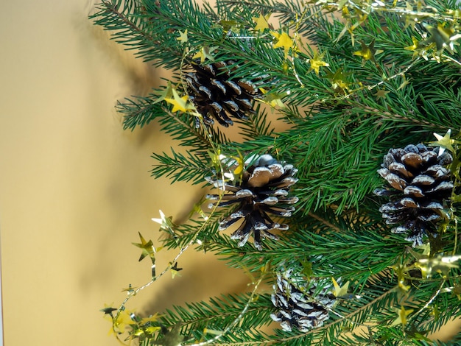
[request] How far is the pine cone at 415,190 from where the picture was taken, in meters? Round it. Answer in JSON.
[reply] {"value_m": 0.40}
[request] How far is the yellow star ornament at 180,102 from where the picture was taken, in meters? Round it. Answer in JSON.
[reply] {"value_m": 0.34}
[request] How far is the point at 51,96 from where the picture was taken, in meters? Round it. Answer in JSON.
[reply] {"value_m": 0.49}
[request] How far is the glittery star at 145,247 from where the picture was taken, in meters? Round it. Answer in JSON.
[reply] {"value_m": 0.41}
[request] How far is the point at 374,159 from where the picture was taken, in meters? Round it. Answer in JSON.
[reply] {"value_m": 0.44}
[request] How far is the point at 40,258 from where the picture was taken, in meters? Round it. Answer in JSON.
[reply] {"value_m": 0.47}
